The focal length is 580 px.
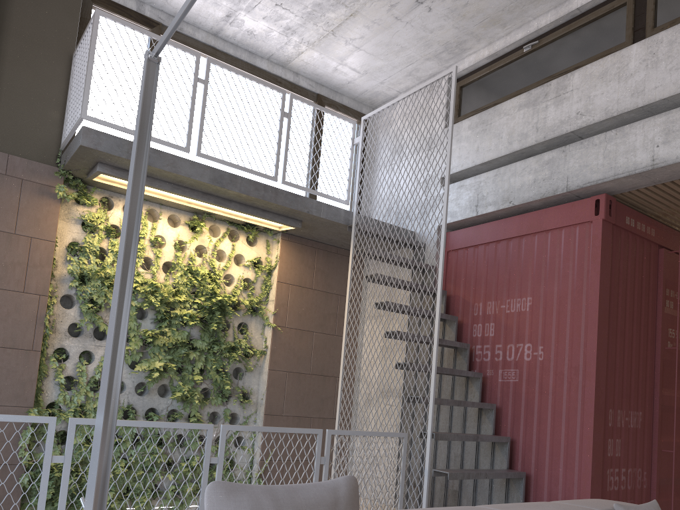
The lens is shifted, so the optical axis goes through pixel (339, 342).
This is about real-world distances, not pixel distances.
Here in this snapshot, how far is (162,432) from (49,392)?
1.15m

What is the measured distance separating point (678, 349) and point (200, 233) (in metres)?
5.01

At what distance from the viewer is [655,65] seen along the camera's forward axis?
4.68m

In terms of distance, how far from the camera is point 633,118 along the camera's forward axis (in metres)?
4.93

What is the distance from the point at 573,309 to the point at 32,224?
16.0 ft

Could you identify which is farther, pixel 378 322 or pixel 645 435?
pixel 378 322

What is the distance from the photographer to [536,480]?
206 inches

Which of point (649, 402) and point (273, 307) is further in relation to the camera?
point (273, 307)

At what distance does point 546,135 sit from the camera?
215 inches

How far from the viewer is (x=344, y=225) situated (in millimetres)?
6219

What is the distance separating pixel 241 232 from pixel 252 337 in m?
1.19

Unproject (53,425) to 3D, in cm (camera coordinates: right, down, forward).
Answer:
(-166, 48, 337)

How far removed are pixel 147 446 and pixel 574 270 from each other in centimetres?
442

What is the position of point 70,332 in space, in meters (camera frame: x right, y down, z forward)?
(-2.62, -0.10, 5.68)

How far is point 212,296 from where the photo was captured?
623cm

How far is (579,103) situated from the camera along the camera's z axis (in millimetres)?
5207

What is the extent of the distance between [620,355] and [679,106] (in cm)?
208

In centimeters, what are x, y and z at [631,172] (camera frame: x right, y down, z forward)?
(237, -138, 472)

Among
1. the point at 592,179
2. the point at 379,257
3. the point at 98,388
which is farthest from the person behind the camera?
the point at 379,257

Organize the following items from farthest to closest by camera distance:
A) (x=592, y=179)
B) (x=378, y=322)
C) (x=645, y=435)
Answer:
(x=378, y=322)
(x=645, y=435)
(x=592, y=179)

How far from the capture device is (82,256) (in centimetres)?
557

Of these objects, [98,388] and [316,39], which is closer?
[98,388]

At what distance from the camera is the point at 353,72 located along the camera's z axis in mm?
6941
